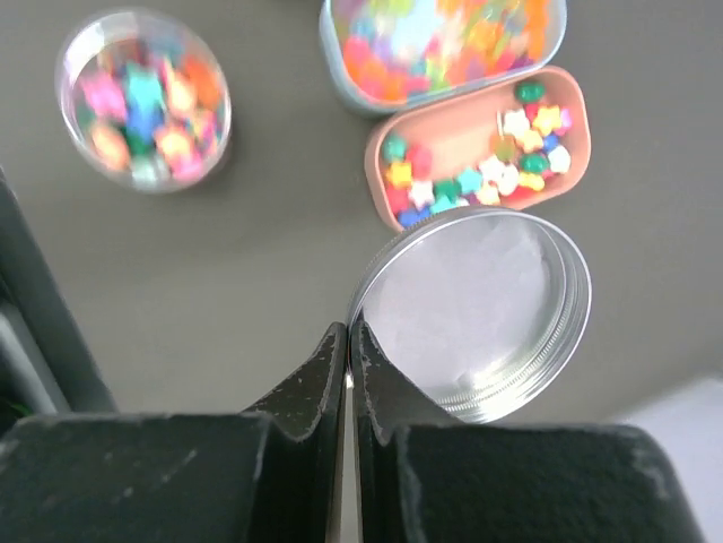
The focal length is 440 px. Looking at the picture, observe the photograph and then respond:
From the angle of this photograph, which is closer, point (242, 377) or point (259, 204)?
point (259, 204)

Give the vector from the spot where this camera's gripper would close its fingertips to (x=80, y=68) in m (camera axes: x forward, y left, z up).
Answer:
(0.085, 0.146, 0.131)

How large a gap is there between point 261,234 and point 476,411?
240mm

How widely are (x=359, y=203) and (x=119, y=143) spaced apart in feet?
0.59

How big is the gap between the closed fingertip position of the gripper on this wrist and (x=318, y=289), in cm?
22.8

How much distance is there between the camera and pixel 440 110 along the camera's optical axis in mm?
366

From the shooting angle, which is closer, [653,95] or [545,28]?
[545,28]

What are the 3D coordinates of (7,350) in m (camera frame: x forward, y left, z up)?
(0.318, 0.258, -0.054)

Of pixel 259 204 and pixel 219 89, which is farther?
pixel 259 204

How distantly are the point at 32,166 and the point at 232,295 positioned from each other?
6.42 inches

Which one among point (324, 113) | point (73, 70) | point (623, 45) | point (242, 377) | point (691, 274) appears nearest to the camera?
point (73, 70)

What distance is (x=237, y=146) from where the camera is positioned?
336mm

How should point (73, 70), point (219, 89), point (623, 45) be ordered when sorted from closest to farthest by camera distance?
point (73, 70)
point (219, 89)
point (623, 45)

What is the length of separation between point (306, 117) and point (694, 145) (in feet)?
1.32

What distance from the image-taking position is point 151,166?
277 millimetres

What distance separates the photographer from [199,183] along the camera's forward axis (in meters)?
0.33

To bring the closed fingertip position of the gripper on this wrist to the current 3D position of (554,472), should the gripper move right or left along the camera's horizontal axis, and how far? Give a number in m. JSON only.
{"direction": "right", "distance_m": 0.018}

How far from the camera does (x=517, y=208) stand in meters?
0.38

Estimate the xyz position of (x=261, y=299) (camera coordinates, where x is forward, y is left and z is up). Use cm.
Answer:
(36.3, 8.2, -2.0)

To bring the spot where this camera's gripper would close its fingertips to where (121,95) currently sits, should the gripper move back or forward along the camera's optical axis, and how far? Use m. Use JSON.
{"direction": "forward", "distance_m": 0.109}

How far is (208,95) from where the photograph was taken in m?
0.29

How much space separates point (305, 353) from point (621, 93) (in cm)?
38.4

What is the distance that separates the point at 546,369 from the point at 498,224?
60mm

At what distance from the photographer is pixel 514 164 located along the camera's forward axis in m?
0.39

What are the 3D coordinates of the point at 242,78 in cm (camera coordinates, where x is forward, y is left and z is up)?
(32.7, 8.9, 14.6)

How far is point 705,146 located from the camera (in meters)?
0.46

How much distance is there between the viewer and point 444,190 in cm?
36.8
